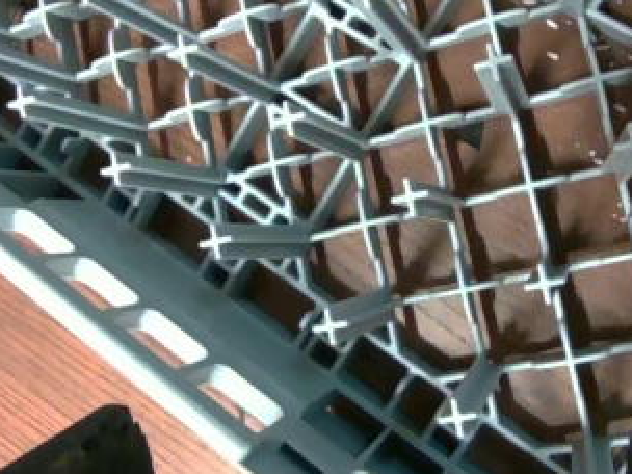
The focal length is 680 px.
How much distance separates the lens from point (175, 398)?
0.251 metres

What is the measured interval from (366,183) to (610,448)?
0.157 meters

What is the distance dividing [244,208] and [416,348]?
0.353 feet

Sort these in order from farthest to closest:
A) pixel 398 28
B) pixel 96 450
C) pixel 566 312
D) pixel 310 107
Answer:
pixel 310 107
pixel 566 312
pixel 398 28
pixel 96 450

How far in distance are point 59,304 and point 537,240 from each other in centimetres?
20.2

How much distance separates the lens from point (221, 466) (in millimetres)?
360

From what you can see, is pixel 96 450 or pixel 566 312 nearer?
pixel 96 450

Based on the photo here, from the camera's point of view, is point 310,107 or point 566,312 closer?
point 566,312

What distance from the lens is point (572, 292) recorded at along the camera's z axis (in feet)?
0.966

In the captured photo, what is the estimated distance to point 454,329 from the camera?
1.030 feet

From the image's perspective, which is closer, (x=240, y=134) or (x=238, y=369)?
(x=238, y=369)

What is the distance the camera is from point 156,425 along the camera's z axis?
0.374 m

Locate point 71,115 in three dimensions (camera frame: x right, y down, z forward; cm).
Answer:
(-11.0, -5.6, 31.8)

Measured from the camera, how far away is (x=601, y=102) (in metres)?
0.281

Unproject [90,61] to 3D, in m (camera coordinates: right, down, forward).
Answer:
(-0.123, -0.097, 0.380)

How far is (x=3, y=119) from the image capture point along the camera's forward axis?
15.75 inches

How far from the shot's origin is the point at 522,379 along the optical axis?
11.91 inches

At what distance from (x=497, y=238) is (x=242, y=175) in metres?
0.127

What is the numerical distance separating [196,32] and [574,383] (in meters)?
0.249

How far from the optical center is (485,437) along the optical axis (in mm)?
307

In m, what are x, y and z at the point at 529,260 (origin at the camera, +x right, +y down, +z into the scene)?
(0.097, 0.011, 0.301)

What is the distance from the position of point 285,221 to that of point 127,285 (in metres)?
0.079

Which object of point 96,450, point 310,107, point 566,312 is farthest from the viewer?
point 310,107
